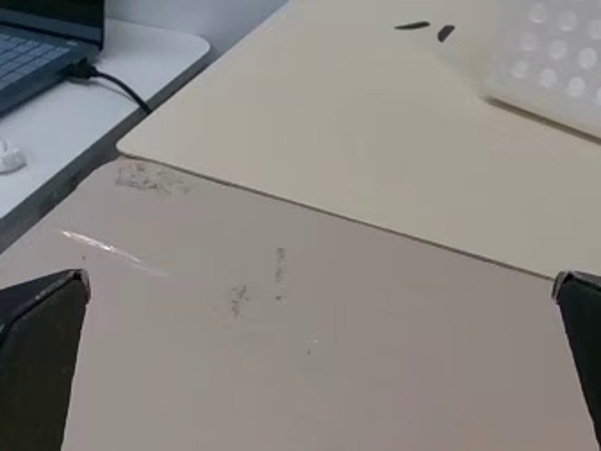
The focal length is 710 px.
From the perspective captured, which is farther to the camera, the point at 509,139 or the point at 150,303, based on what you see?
the point at 509,139

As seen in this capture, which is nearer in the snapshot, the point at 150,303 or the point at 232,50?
the point at 150,303

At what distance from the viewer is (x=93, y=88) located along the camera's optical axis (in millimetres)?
560

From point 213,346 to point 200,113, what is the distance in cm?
16.8

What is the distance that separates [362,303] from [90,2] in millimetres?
462

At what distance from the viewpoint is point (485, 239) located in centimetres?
29.5

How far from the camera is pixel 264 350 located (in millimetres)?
224

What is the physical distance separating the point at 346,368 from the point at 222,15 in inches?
19.99

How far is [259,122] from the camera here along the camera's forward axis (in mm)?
358

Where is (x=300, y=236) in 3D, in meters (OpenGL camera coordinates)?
(0.000, -0.004, -0.281)

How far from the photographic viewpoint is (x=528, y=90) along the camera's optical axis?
0.39 m

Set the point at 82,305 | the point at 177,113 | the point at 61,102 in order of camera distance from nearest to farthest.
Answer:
the point at 82,305 < the point at 177,113 < the point at 61,102

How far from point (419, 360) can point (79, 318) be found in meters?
0.15

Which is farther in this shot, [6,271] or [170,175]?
[170,175]

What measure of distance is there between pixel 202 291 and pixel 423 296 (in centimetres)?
8.0

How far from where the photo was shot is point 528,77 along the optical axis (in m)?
0.39

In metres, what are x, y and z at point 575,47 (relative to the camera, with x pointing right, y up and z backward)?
(0.140, 0.091, -0.370)

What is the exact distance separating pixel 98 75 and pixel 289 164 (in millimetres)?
303

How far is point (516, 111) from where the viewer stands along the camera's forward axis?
405 millimetres

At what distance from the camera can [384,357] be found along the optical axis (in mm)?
229

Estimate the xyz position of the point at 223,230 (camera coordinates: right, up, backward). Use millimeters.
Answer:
(-31, -2, -278)

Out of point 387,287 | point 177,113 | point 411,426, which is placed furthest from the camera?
point 177,113

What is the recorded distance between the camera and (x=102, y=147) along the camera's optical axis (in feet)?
1.61
